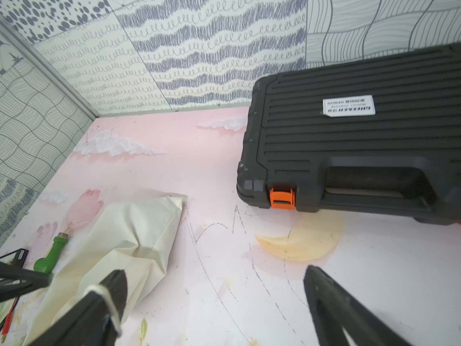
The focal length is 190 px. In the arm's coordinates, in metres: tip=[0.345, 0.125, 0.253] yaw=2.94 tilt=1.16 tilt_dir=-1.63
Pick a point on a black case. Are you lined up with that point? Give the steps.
Black case: at (359, 144)
Where the gripper would land if it went straight down: (267, 316)
Offset right in the image ≈ 0.167 m
Offset up in the image ≈ 0.180 m
Image right, in the arm's axes = (cos(yaw), sin(yaw)) = (cos(2.94), sin(2.94)) = (-0.980, 0.200)
Image up, in the arm's axes = (-sin(yaw), cos(yaw)) = (-0.200, -0.980)
Move = offset right × image right + offset up × image up = 0.167 × (-0.980, 0.200) + 0.180 × (-0.200, -0.980) = (-0.200, -0.143) m
New position = tip + move = (0.345, 0.125) + (-0.200, -0.143) = (0.145, -0.018) m
Distance to move = √((-0.200)² + (-0.143)²) = 0.246 m
Lined up (within 0.02 m)? 0.246 ≥ 0.02, so no
